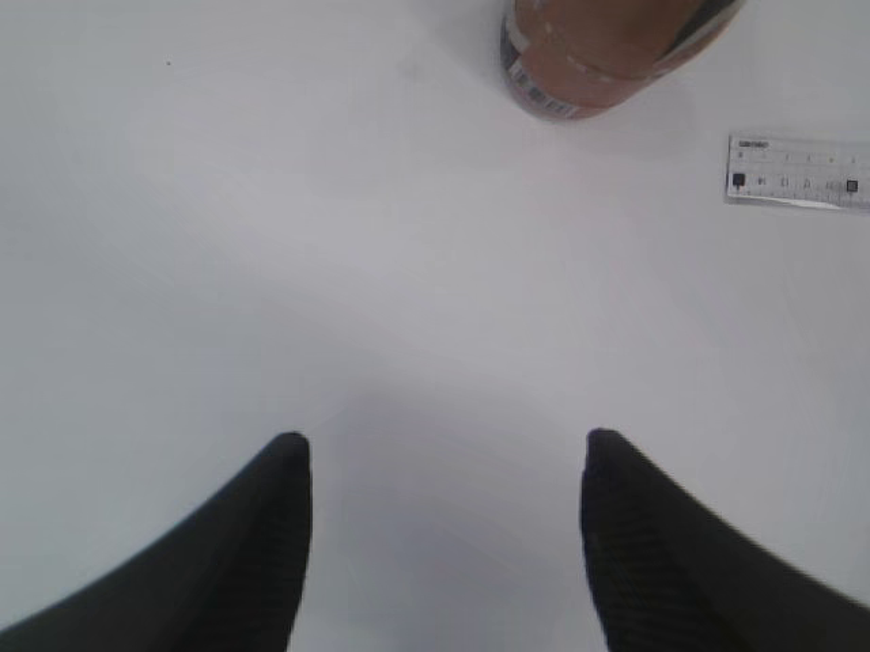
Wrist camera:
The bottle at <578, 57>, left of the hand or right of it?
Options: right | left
right
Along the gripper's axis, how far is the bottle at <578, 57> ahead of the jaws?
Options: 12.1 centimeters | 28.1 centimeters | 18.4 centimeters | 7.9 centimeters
12.1 centimeters
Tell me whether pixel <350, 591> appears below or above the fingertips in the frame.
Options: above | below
below
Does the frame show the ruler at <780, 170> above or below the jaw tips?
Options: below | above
above
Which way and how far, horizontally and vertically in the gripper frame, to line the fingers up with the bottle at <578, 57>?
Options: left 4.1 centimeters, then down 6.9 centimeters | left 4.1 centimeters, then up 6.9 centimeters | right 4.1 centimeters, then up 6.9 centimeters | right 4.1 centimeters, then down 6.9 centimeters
right 4.1 centimeters, then up 6.9 centimeters
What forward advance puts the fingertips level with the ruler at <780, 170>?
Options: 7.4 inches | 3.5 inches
7.4 inches
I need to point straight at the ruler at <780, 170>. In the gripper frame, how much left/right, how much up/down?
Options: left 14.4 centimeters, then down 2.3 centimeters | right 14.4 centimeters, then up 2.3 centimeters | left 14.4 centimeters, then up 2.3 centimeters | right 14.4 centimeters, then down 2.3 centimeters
right 14.4 centimeters, then up 2.3 centimeters
